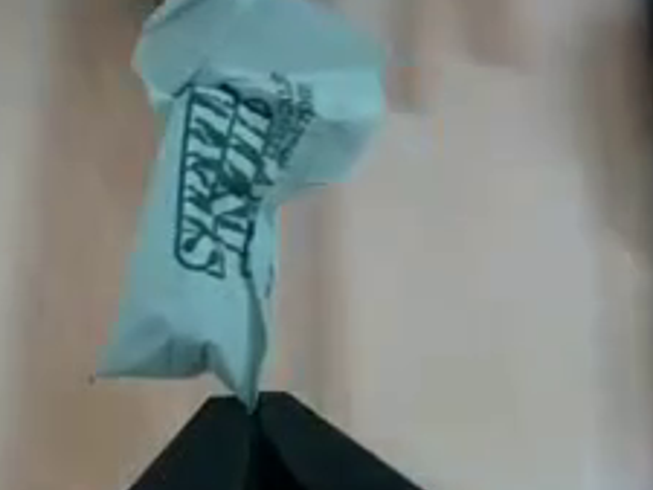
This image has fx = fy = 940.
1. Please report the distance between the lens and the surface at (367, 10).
34.6 cm
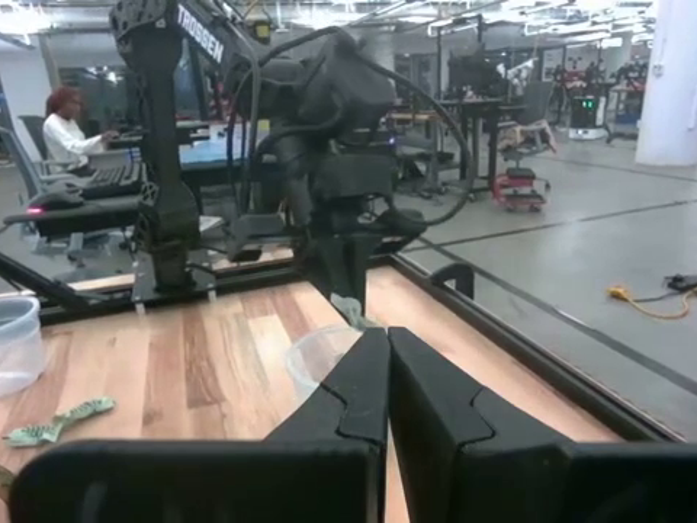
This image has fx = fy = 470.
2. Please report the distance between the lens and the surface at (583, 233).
364.2 cm
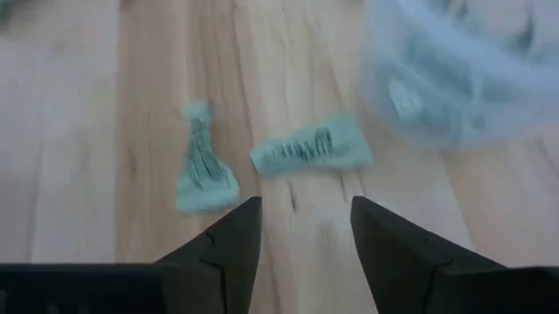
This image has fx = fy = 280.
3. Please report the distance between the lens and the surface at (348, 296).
12.9 cm
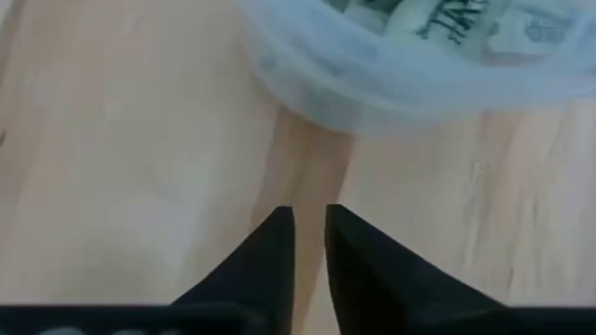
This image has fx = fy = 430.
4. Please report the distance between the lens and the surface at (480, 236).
15.2 cm
